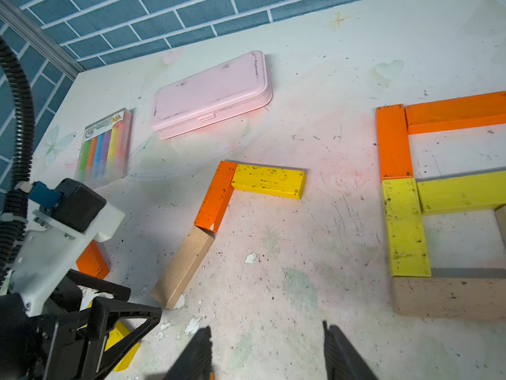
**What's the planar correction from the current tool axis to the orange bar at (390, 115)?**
0.144 m right, then 0.053 m up

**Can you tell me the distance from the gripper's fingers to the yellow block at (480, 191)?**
0.235 m

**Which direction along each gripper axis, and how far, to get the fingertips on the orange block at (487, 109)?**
0.225 m right, then 0.062 m up, then 0.188 m forward

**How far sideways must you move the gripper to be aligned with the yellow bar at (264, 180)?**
0.001 m right

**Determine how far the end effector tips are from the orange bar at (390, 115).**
0.265 m

